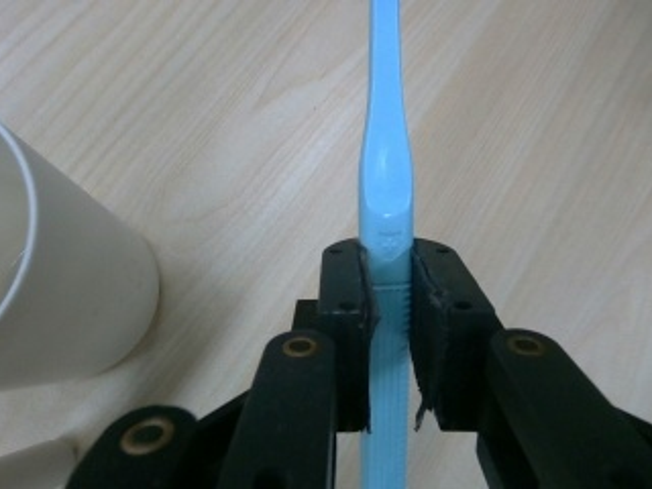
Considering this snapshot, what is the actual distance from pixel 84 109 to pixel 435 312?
0.204 meters

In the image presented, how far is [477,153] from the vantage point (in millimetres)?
215

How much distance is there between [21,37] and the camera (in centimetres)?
22.1

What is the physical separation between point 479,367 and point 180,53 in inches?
8.35

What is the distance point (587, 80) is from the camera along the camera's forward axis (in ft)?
0.752

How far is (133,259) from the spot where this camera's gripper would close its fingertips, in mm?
98

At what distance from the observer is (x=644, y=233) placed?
0.683ft

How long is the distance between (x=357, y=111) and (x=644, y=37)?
17.3cm

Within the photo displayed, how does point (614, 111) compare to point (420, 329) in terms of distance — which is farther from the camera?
point (614, 111)

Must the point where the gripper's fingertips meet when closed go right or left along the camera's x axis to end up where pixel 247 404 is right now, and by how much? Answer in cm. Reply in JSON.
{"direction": "left", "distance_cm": 2.7}

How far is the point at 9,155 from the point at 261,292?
0.101 metres

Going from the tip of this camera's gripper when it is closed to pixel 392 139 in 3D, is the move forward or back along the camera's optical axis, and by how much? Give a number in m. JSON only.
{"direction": "back", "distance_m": 0.022}

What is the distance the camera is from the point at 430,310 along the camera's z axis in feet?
0.268

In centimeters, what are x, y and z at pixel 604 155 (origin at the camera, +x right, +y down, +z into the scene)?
(14.3, -4.6, 21.8)

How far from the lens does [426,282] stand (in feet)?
0.281

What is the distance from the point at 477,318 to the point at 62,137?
210 mm

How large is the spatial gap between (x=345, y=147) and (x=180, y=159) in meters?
0.078

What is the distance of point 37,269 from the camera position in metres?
0.101

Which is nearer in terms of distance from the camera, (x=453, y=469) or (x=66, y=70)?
(x=453, y=469)

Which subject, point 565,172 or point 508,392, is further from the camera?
point 565,172

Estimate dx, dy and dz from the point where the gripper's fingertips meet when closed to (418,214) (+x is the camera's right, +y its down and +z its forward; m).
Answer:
(0.027, -0.020, 0.094)

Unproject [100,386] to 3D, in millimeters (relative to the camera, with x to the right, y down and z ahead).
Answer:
(-91, 58, 183)

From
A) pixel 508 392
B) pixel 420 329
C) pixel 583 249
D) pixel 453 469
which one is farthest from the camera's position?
pixel 583 249

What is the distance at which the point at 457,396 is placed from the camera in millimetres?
76

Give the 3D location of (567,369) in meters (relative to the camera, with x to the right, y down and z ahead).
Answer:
(0.035, 0.018, 0.062)

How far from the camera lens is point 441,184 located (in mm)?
211

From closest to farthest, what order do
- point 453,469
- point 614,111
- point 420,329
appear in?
point 420,329, point 453,469, point 614,111
